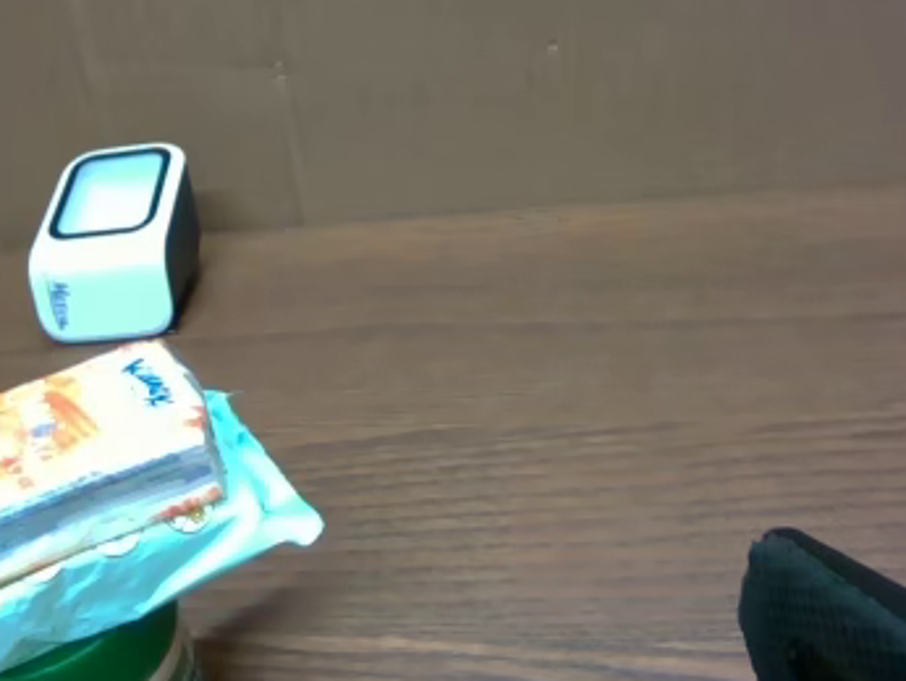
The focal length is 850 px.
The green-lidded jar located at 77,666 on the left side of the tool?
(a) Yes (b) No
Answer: a
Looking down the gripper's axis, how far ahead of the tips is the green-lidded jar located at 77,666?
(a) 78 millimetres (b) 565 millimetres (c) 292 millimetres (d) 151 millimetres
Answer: a
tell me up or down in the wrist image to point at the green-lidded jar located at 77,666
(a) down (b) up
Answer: a
